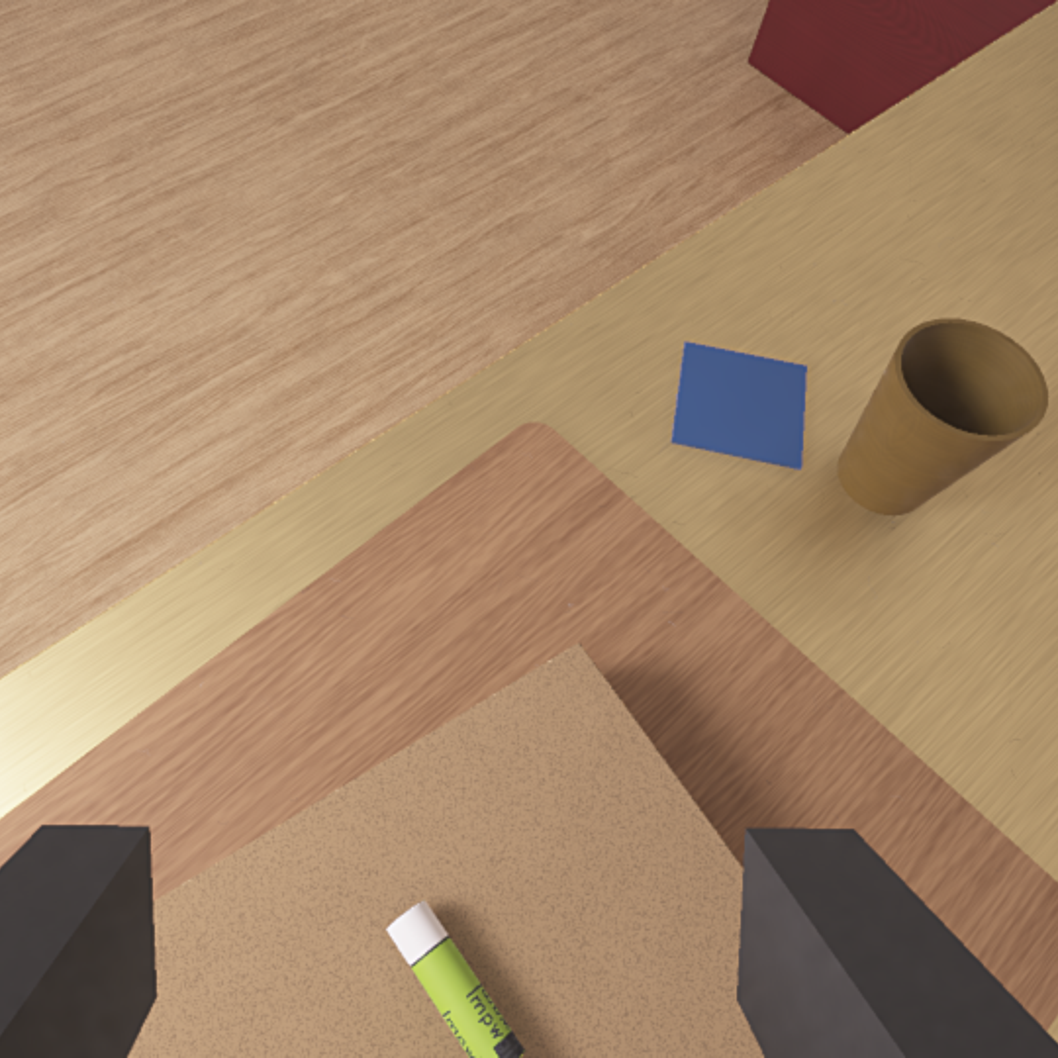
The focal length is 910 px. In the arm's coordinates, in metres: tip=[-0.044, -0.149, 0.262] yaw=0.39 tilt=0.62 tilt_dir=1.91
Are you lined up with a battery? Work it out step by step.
Battery: pixel (453, 986)
Where the gripper would land if lowered straight down: (420, 975)
Gap right in the picture ~ 0.012 m
Gap up in the picture ~ -0.004 m
Picture right, in the arm's axes = (cos(yaw), sin(yaw)) = (cos(0.39), sin(0.39)) = (0.925, 0.380)
Picture up, in the arm's axes = (-sin(yaw), cos(yaw)) = (-0.380, 0.925)
Move = gap right * picture right + gap up * picture up = 0.012 * (0.925, 0.380) + (-0.004) * (-0.380, 0.925) = (0.013, 0.001) m
Target = tip + move = (-0.044, -0.149) + (0.013, 0.001) = (-0.031, -0.148) m
Length of the move = sqrt(0.013**2 + 0.001**2) = 0.013 m
Lined up (within 0.02 m)? 0.013 < 0.02, so yes
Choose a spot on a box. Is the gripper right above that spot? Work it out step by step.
Box: pixel (508, 876)
Where the gripper would land if lowered straight down: (420, 975)
Gap right in the picture ~ 0.037 m
Gap up in the picture ~ 0.037 m
Picture right, in the arm's axes = (cos(yaw), sin(yaw)) = (cos(0.39), sin(0.39)) = (0.925, 0.380)
Picture up, in the arm's axes = (-sin(yaw), cos(yaw)) = (-0.380, 0.925)
Move = gap right * picture right + gap up * picture up = 0.037 * (0.925, 0.380) + 0.037 * (-0.380, 0.925) = (0.020, 0.048) m
Target = tip + move = (-0.044, -0.149) + (0.020, 0.048) = (-0.024, -0.101) m
Length of the move = sqrt(0.020**2 + 0.048**2) = 0.052 m
Lined up (within 0.02 m)? 0.052 >= 0.02, so no
